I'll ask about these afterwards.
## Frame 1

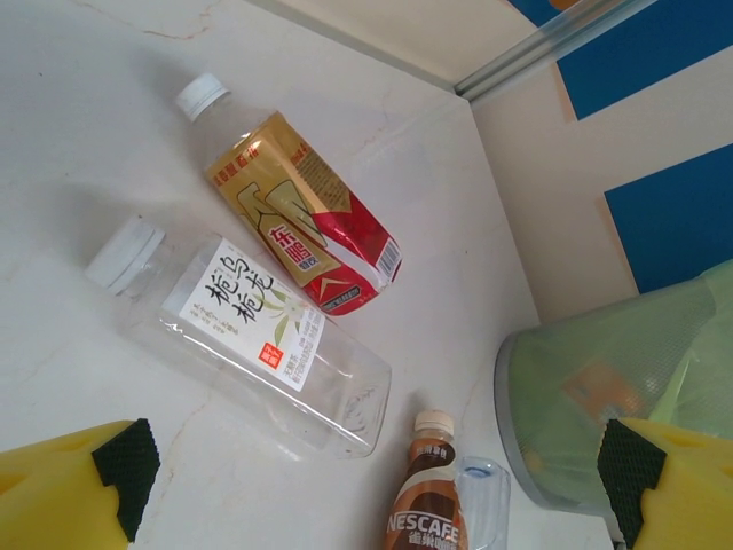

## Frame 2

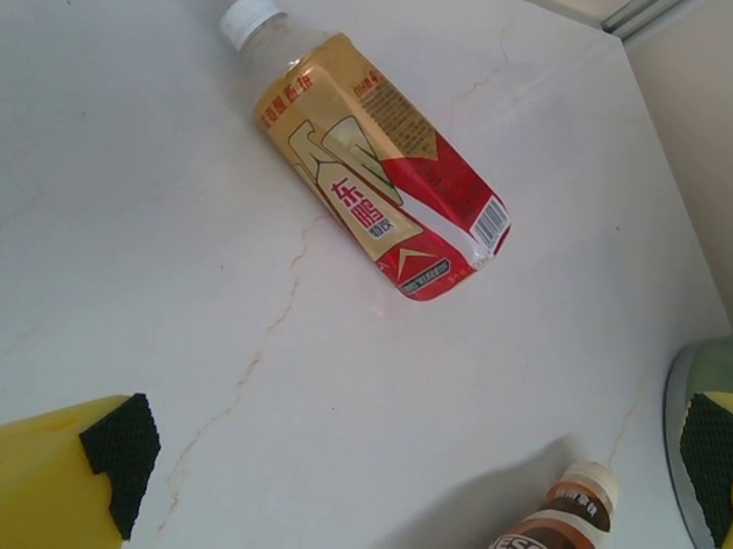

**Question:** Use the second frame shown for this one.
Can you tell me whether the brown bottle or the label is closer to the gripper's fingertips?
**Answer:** The label.

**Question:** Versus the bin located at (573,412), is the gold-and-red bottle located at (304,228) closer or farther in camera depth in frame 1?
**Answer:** Closer.

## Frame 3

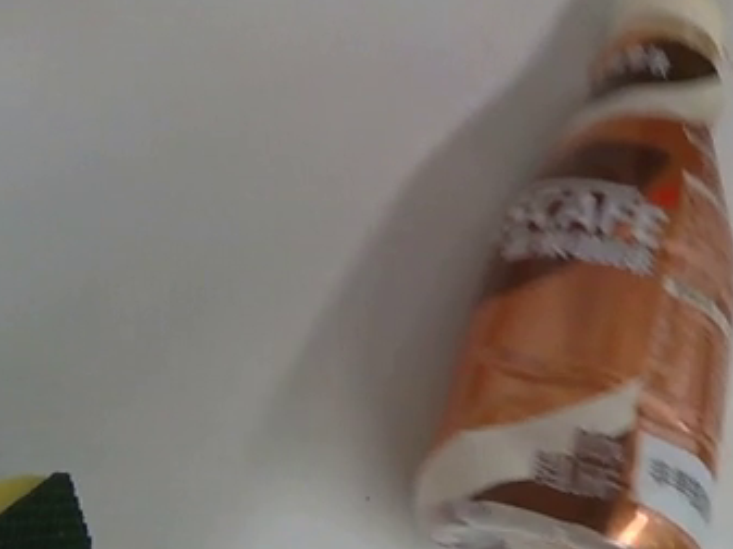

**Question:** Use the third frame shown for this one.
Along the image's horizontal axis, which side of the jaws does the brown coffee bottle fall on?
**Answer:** Right.

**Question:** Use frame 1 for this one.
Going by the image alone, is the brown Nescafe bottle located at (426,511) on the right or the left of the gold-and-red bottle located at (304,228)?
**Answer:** Right.

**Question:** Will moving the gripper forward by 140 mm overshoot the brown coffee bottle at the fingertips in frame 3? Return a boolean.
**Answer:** True

